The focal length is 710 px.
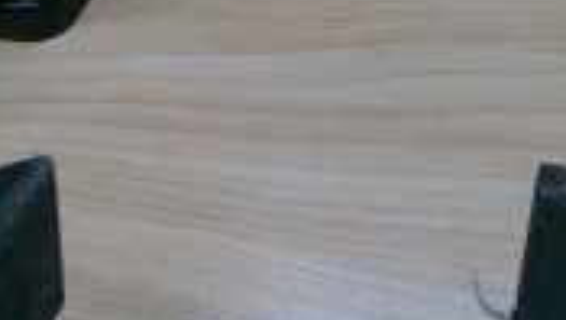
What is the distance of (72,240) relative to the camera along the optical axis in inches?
6.59

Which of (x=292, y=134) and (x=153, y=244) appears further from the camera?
(x=292, y=134)

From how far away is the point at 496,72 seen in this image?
204 mm

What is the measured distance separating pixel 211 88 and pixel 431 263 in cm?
8.2

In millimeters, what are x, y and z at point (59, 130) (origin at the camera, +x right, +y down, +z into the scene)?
(-63, -8, 194)

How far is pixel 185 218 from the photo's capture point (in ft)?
0.56

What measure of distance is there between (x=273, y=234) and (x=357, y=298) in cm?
2.6

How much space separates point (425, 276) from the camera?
0.519 feet

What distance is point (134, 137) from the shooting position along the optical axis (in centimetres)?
19.1

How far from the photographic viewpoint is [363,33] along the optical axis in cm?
21.8

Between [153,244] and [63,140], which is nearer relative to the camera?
[153,244]

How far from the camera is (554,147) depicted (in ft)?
0.60

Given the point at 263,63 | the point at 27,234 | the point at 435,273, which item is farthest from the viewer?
the point at 263,63

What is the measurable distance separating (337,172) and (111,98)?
0.231ft

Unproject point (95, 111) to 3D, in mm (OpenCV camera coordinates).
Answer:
(-54, -14, 198)

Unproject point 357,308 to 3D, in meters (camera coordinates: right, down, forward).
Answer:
(0.016, 0.032, 0.153)

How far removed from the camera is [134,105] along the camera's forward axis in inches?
7.85

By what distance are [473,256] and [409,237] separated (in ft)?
0.05

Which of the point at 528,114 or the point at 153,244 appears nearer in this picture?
the point at 153,244

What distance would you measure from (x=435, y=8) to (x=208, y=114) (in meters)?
0.08

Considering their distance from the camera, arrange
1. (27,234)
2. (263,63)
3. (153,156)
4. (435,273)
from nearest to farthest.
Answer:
(27,234) → (435,273) → (153,156) → (263,63)

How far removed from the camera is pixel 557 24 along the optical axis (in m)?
0.22

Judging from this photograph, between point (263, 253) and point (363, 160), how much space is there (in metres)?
0.04
